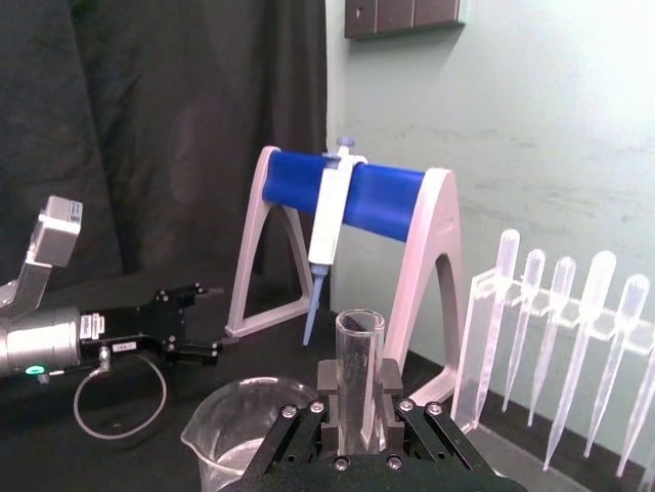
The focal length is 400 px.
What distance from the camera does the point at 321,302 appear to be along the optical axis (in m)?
1.076

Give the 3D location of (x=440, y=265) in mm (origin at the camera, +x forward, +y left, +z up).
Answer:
(418, -118, -20)

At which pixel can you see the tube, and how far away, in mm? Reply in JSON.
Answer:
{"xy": [360, 354], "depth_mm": 138}

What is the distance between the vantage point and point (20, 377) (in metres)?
0.499

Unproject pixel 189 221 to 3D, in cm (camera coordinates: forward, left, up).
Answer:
(88.1, 29.9, 5.4)

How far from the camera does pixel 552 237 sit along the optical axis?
67.8 centimetres

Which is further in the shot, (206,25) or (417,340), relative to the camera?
(417,340)

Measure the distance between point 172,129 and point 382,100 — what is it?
0.441 m

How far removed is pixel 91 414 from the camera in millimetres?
443

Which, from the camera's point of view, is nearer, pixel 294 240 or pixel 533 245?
pixel 294 240

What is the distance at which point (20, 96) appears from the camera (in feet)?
2.032

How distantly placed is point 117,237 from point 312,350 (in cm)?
46.8

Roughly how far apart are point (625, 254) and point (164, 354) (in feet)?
2.158

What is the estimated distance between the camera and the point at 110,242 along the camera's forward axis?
0.773 m

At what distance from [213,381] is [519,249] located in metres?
0.562

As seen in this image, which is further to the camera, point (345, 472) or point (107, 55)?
point (107, 55)

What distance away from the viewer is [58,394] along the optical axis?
18.64 inches

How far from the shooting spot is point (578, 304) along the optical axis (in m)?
0.316
